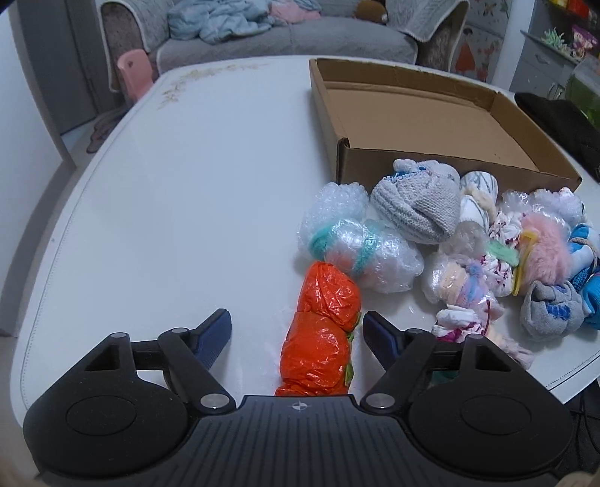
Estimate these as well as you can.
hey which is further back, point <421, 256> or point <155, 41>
Point <155, 41>
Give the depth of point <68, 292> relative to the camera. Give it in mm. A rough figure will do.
170 millimeters
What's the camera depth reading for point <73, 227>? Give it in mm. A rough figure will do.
208 millimeters
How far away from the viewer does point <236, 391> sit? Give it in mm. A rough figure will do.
141 millimeters
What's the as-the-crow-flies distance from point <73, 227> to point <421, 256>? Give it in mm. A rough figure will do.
297 millimeters
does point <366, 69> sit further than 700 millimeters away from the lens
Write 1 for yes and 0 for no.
0
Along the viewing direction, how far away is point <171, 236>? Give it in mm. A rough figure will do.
201 millimeters
